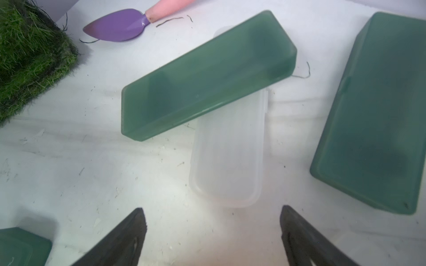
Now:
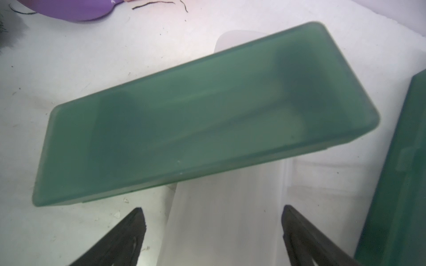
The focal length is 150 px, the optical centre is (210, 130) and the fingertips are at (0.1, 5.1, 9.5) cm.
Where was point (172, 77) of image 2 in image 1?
[188, 58]
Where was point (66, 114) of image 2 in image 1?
[131, 90]
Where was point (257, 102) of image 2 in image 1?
[238, 62]
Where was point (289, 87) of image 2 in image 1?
[256, 51]
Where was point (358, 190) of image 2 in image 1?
[318, 113]
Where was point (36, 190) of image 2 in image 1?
[122, 128]
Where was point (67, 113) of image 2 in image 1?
[131, 89]
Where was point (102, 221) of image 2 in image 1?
[154, 152]
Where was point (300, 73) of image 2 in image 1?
[262, 42]
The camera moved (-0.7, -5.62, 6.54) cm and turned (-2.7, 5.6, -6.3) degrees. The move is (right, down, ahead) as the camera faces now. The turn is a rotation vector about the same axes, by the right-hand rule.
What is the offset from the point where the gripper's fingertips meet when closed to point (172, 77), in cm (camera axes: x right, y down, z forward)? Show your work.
In image 1: (188, 58)
Lens distortion: small, but non-square pixels can throw off triangulation
Depth by eye ≈ 10.2 cm
Right of the camera ≈ -2.6 cm
Down from the camera ≈ -3.3 cm
From the fingertips = (right, down, depth) - fingertips = (-2.6, -3.3, 10.2) - (0.1, 5.1, 9.5) = (-2.7, -8.4, 0.7) cm
Between the fingers? no
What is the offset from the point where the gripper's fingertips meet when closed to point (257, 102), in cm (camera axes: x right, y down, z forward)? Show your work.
In image 1: (238, 62)
Lens distortion: small, but non-square pixels can throw off triangulation
Depth by eye ≈ 9.2 cm
Right of the camera = (x - centre x) * depth / focal length = (257 - 210) * 9.2 / 150 = 2.9 cm
Down from the camera = (y - centre y) * depth / focal length = (102 - 130) * 9.2 / 150 = -1.7 cm
From the fingertips = (right, down, depth) - fingertips = (2.9, -1.7, 9.2) - (0.1, 5.1, 9.5) = (2.8, -6.8, -0.3) cm
Between the fingers? no
